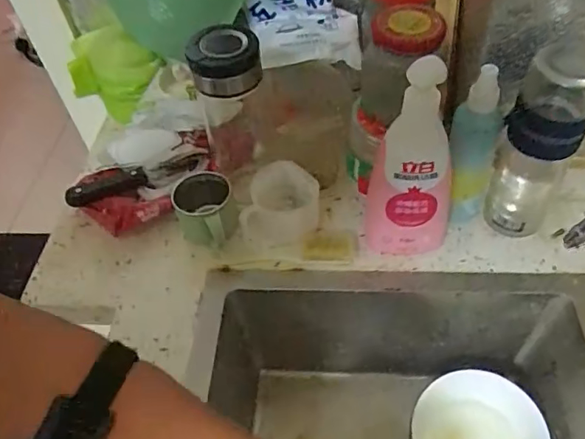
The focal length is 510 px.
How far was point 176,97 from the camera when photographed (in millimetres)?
637

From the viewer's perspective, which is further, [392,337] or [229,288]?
[392,337]

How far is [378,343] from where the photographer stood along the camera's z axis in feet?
2.021

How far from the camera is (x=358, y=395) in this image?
648mm

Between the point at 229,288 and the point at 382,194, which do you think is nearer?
the point at 382,194

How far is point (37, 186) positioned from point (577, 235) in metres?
1.809

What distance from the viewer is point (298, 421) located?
64.7 centimetres

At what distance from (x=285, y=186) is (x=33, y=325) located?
1.089ft

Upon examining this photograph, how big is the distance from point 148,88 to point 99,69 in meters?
0.080

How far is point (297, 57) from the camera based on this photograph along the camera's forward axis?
2.049 ft

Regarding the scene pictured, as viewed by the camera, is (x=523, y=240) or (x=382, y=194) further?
(x=523, y=240)

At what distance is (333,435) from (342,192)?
0.996 feet

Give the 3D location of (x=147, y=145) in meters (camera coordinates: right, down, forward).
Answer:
(-0.190, -0.097, 0.680)

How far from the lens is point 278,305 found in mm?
563

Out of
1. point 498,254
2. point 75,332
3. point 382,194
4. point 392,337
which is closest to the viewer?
point 75,332

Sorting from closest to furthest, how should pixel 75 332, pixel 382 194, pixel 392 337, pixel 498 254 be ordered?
pixel 75 332, pixel 382 194, pixel 498 254, pixel 392 337

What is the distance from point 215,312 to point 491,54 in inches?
14.90

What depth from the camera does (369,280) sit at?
54.1 centimetres

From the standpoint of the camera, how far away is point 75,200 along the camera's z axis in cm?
60.2

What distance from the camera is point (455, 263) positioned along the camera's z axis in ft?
1.786

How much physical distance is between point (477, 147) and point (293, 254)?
22.0 centimetres

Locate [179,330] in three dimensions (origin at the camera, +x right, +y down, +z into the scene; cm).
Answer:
(-11.3, 11.2, 52.1)

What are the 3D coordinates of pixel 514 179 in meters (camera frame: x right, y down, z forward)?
(0.241, -0.043, 0.546)
